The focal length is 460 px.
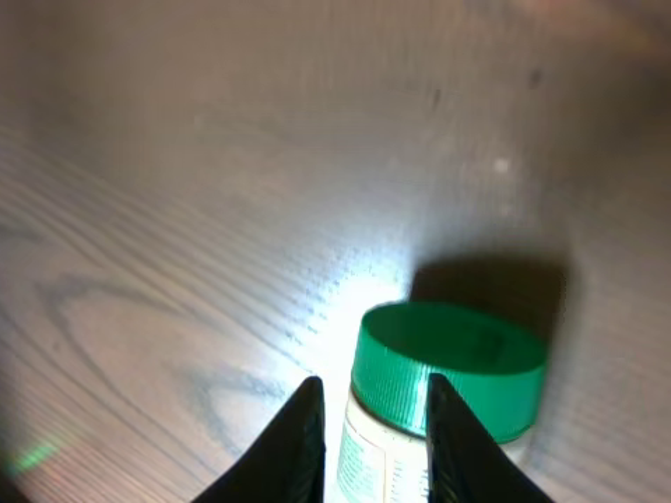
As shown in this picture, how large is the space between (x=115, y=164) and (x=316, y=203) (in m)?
0.118

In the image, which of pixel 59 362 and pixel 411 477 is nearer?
pixel 411 477

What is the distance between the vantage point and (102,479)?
11.47 inches

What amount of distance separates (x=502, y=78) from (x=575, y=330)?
4.09 inches

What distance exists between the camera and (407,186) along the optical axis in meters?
0.192

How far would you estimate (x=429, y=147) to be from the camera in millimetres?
186

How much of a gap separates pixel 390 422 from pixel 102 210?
0.201 metres

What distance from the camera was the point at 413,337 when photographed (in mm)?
150

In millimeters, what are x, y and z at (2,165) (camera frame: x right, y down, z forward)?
(-196, -51, 281)

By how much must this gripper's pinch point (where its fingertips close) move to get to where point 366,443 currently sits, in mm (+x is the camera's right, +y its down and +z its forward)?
(3, 26, 47)

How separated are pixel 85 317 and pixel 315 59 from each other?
0.198m

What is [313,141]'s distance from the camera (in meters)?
0.205

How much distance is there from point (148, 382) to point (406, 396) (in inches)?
7.16

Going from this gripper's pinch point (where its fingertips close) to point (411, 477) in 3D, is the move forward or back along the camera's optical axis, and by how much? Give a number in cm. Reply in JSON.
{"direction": "forward", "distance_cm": 4.0}

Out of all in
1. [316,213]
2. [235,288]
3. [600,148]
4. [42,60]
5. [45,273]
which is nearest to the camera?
[600,148]

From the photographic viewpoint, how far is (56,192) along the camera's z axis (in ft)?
0.878

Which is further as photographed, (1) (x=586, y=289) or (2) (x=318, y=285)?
(2) (x=318, y=285)

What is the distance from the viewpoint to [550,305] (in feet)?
0.581

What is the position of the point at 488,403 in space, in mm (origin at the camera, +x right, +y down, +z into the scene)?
(47, 47, 136)

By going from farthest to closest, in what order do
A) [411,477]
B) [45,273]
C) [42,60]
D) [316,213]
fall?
[45,273]
[42,60]
[316,213]
[411,477]

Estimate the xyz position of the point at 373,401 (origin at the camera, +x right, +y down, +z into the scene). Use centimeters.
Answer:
(1.2, 4.7, 14.2)

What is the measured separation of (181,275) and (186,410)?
76 mm

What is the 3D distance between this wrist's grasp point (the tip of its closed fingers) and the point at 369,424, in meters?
0.051

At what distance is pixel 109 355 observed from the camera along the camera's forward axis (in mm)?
272

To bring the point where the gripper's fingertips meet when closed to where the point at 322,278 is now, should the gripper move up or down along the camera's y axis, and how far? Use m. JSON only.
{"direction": "up", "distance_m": 0.022}

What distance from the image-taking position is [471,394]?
13.4 centimetres

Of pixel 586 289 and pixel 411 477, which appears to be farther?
pixel 586 289
